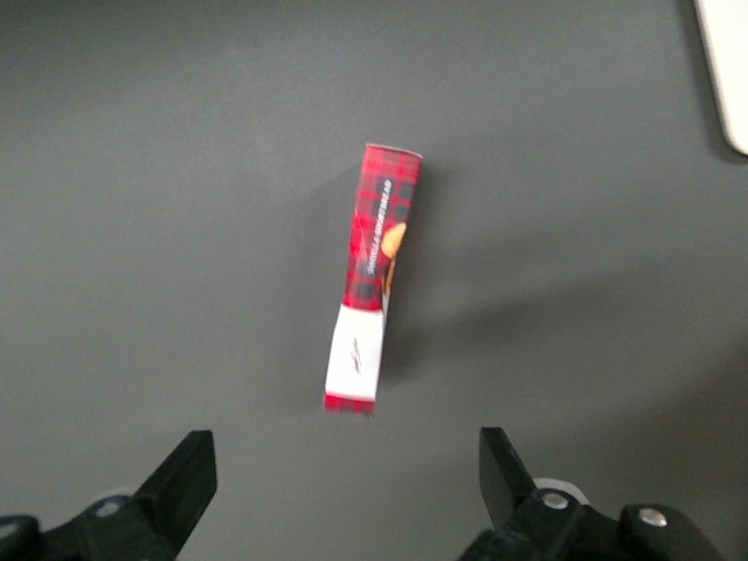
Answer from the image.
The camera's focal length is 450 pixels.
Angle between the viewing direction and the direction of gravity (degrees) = 12
